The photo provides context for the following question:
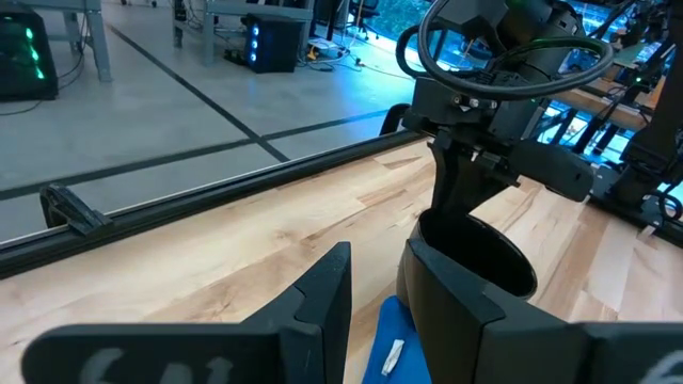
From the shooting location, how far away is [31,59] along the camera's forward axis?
203.4cm

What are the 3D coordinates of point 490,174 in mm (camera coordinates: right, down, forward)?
(126, -18, 300)

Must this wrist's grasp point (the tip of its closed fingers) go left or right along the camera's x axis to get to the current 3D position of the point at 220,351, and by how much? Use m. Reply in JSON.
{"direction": "left", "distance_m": 0.023}

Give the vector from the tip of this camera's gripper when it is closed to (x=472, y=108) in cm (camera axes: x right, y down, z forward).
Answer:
(9.1, -8.8, 16.4)

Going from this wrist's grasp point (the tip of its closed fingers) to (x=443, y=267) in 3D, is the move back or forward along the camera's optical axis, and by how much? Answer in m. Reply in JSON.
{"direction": "back", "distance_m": 0.026}

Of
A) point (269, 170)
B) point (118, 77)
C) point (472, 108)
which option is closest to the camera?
point (472, 108)

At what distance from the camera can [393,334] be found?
311mm

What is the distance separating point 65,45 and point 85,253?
11.422 feet

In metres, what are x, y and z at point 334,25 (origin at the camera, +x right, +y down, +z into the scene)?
(-0.155, -2.504, 5.052)

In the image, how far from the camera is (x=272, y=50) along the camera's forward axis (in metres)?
3.474

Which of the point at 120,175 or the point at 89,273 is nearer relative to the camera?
the point at 89,273

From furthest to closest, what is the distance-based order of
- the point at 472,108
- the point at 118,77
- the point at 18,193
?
the point at 118,77, the point at 18,193, the point at 472,108

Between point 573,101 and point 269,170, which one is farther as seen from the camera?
point 573,101

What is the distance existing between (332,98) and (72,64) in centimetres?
211.8

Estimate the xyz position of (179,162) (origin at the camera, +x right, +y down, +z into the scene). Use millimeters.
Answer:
(-933, -185, 1942)

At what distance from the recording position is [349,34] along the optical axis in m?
5.678

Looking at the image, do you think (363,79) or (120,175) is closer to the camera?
(120,175)

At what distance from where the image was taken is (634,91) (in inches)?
69.80

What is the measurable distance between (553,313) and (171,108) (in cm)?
264.6

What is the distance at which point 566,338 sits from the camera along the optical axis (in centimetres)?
3.9

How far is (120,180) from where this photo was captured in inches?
66.86

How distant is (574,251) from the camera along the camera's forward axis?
509 millimetres

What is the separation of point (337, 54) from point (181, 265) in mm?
4901

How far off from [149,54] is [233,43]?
84.6cm

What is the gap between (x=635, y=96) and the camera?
1.757 metres

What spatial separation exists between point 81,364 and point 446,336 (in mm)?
63

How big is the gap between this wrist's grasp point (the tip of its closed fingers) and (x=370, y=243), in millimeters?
313
